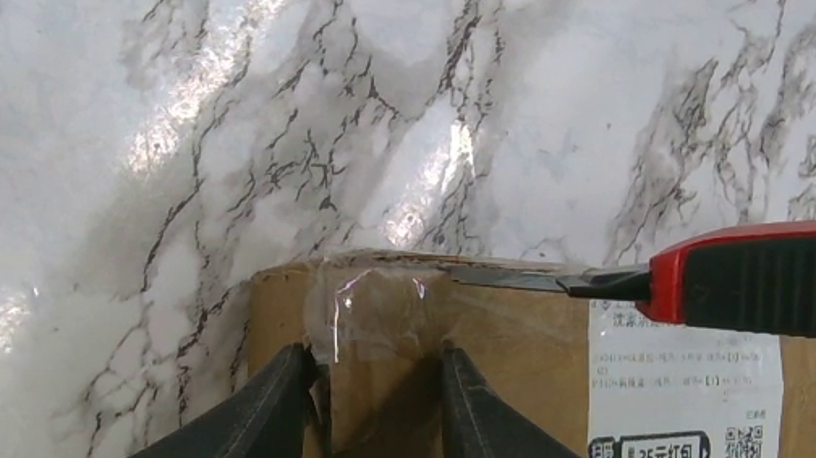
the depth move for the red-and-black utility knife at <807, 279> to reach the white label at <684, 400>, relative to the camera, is farther
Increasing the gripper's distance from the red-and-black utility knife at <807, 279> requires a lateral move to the left.
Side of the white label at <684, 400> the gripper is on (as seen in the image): left
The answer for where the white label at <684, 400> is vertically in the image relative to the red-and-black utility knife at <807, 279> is down.
